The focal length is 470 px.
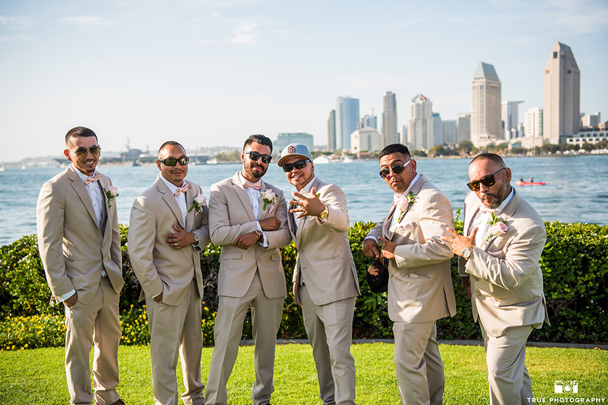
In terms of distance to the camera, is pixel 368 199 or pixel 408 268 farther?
pixel 368 199

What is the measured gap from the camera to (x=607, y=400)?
4.74 m

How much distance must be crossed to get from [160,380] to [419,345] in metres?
2.50

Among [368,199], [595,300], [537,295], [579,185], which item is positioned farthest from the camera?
[579,185]

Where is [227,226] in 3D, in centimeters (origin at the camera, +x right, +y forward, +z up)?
(-77, 473, -24)

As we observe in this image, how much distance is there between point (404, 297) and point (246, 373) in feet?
8.43

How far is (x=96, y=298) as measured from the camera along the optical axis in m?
4.67

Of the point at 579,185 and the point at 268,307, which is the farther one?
the point at 579,185

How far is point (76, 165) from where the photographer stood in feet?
15.6

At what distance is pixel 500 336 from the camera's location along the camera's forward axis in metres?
3.80

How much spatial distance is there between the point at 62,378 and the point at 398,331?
4.09m

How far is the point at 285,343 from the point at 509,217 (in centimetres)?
434

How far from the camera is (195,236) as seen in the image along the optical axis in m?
4.77

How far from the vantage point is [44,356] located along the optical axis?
642 centimetres

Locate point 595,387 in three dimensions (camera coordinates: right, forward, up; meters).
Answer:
(3.12, 5.05, -1.99)

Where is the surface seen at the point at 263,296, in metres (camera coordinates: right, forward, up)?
(-0.41, 4.79, -0.96)

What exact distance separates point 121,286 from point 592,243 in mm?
6270

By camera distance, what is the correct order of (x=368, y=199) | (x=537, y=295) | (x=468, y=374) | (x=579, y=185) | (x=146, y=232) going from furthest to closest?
(x=579, y=185)
(x=368, y=199)
(x=468, y=374)
(x=146, y=232)
(x=537, y=295)

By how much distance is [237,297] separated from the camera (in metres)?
4.67

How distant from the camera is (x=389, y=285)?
14.5ft

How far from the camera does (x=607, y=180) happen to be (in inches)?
2638

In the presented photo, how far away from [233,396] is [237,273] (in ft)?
4.82

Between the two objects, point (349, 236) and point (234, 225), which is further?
point (349, 236)
